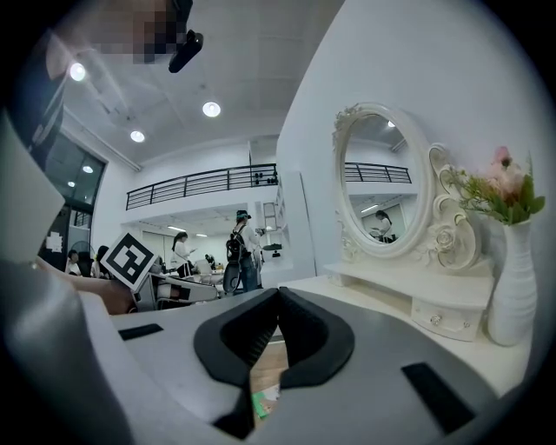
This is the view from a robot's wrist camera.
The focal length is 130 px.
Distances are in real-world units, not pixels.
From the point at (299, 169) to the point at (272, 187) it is 2.154 m.
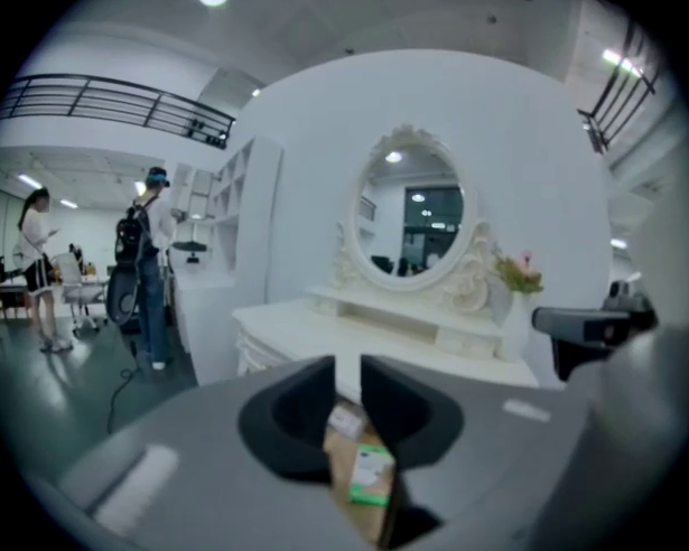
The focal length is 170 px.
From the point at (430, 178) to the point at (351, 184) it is 0.350 m.
